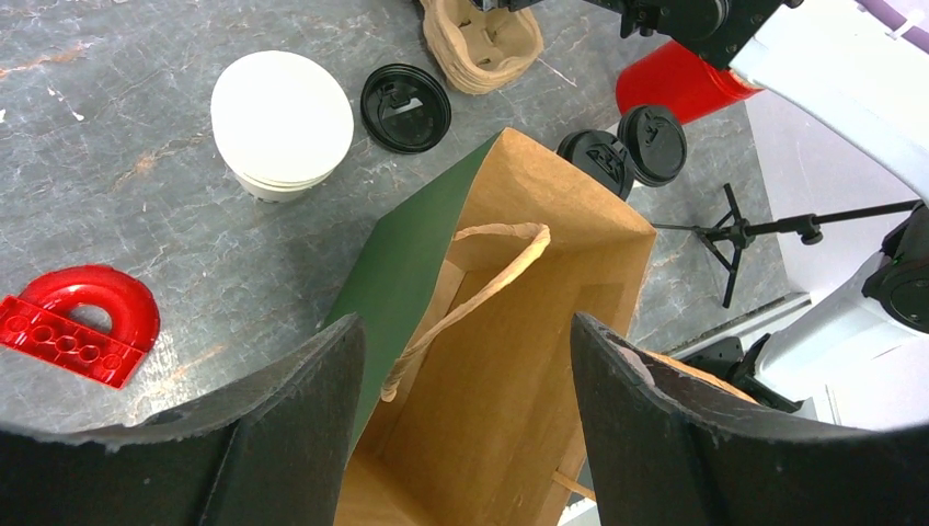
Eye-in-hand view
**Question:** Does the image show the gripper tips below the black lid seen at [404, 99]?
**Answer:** yes

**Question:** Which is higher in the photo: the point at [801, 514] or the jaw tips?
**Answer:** the jaw tips

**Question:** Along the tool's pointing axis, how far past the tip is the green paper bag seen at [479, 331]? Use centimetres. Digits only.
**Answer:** 11.7

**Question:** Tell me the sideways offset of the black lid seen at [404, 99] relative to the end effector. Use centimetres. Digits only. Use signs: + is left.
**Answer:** +6.5

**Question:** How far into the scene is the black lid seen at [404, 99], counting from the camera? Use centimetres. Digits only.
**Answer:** 48.9

